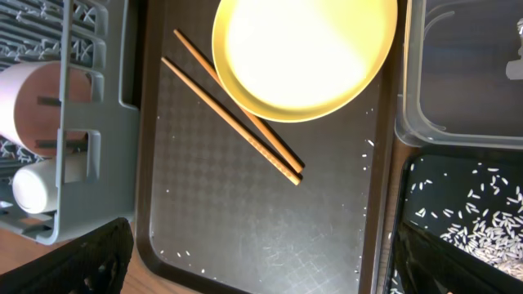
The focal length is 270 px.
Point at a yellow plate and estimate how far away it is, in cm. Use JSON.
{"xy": [300, 49], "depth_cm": 27.7}
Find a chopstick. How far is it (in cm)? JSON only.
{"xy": [230, 118], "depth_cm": 31.0}
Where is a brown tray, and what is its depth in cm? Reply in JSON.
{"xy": [274, 237], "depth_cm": 29.1}
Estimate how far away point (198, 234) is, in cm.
33.3
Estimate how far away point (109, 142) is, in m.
0.334
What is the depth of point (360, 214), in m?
0.255
